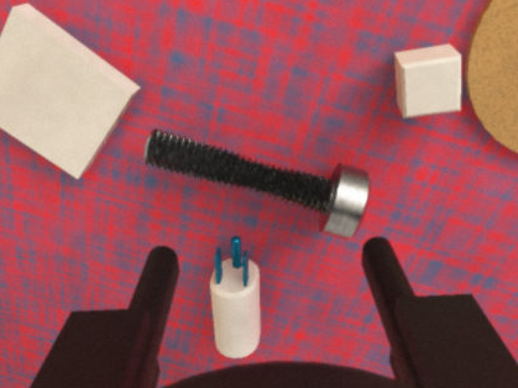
the charger left/right of gripper - Left.
measured fingertip distance to the tile located at x=52, y=92 - 11.4 cm.
three-part end effector move to the cube located at x=428, y=80 - Right: 5.5 cm, up: 5.7 cm, forward: 2.2 cm.
left or right from the jaws to the bolt located at x=299, y=188 - Right.
